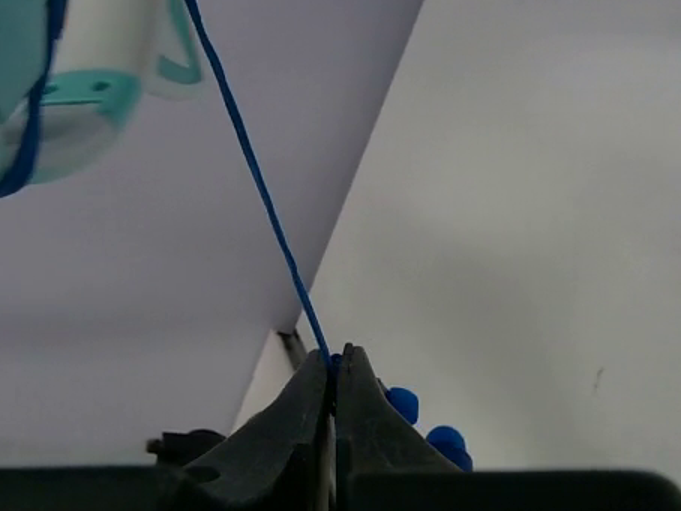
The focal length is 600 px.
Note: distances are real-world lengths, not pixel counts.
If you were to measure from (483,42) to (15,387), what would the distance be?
667mm

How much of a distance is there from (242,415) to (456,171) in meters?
0.497

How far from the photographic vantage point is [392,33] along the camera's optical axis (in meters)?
0.691

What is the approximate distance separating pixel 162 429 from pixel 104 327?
17.3cm

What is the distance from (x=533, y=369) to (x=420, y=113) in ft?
0.988

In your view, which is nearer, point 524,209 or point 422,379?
point 524,209

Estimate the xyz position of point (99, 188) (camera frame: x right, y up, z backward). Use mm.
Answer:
(-271, 76, -679)

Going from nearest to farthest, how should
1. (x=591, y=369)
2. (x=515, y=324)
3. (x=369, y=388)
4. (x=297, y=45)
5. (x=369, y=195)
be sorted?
(x=369, y=388) < (x=591, y=369) < (x=515, y=324) < (x=369, y=195) < (x=297, y=45)

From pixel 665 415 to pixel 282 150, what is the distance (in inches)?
21.55

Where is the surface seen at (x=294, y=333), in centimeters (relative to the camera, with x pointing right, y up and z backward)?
(-5.4, -9.3, -70.7)

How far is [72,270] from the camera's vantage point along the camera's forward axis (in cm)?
70.3

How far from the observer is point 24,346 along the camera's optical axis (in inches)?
28.38

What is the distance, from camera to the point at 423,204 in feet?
1.618

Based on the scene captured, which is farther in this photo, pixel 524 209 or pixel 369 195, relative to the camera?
pixel 369 195

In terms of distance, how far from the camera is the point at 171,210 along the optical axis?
2.318 feet

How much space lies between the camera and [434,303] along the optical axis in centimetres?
43.5

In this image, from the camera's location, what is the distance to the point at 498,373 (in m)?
0.347

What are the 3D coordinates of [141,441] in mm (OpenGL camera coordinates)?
(-272, -255, -806)

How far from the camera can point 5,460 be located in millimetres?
766

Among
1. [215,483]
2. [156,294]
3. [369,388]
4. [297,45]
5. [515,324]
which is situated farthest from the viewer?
[156,294]

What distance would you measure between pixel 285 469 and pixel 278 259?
0.690m

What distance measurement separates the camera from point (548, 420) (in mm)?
300

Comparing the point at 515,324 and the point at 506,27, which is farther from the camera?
the point at 506,27
